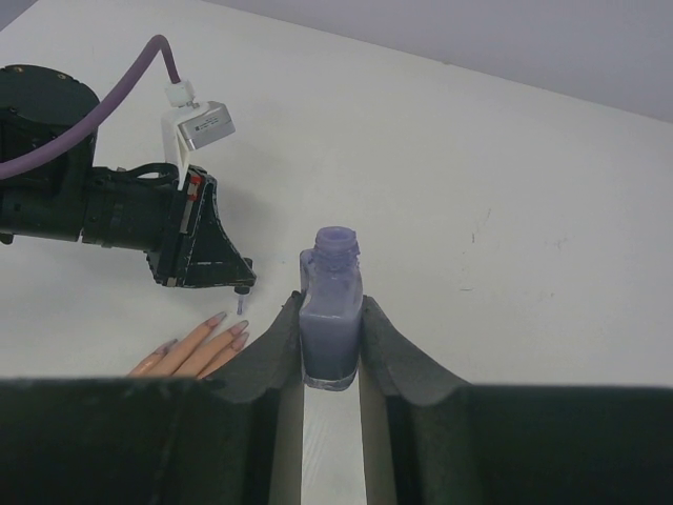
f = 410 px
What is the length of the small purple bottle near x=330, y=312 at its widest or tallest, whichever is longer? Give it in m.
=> Somewhere around 0.049 metres.
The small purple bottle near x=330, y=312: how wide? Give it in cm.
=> roughly 1.7 centimetres
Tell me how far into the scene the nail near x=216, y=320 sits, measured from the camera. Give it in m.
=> 0.429 metres.
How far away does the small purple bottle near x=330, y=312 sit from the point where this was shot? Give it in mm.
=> About 112 millimetres from the camera.
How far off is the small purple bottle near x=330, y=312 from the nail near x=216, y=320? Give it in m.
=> It comes to 0.345 metres.
